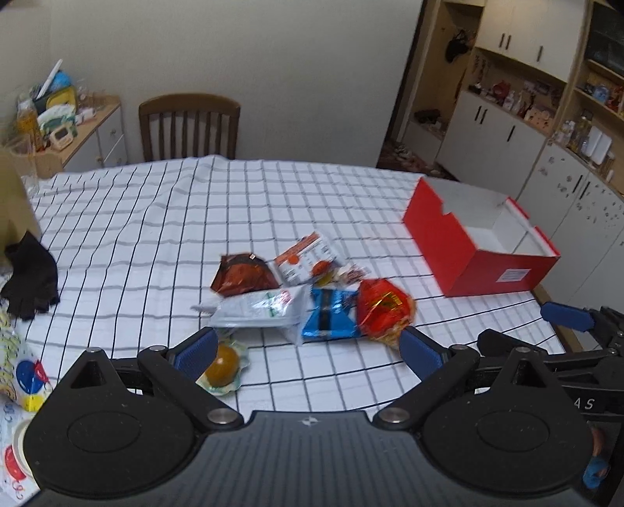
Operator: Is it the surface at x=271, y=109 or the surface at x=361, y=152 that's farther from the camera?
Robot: surface at x=361, y=152
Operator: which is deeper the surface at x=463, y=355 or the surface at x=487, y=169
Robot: surface at x=487, y=169
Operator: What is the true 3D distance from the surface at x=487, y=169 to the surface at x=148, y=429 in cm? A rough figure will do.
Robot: 248
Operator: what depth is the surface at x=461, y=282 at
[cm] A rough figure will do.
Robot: 40
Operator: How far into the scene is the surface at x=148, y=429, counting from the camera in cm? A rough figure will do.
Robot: 5
